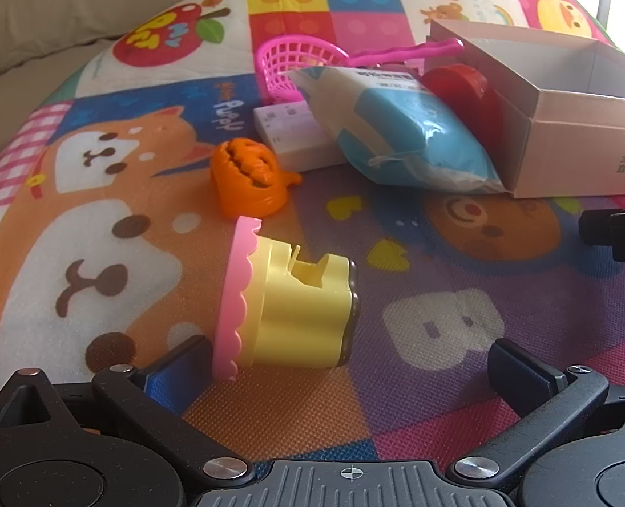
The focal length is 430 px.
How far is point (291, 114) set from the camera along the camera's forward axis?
0.280 metres

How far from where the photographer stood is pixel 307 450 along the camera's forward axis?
128 mm

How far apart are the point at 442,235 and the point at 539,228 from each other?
0.188 ft

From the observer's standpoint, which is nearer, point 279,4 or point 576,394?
point 576,394

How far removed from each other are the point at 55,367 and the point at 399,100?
204mm

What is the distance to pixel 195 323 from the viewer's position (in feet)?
0.559

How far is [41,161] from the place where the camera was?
0.957 feet

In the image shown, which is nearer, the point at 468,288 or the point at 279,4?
the point at 468,288

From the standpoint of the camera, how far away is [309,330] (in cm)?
12.9

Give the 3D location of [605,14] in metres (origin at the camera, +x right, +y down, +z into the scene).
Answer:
(1.862, -1.551, 1.945)

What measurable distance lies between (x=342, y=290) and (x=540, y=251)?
0.123m

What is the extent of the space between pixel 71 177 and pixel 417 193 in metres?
0.236

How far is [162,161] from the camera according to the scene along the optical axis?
27.8 centimetres

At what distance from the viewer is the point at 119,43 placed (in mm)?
428

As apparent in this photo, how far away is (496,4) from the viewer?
0.494m

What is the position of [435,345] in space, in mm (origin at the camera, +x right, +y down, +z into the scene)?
(47, 36, 156)

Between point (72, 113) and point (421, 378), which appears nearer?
point (421, 378)

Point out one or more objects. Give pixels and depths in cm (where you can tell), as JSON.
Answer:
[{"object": "pink-and-yellow toy cake", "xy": [286, 304], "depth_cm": 12.5}, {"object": "blue-and-white wipes pack", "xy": [406, 133], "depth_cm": 19.4}, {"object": "white box", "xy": [286, 133], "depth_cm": 25.9}, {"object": "pink toy basket", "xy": [292, 64]}, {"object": "orange toy", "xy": [249, 178], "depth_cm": 21.4}]
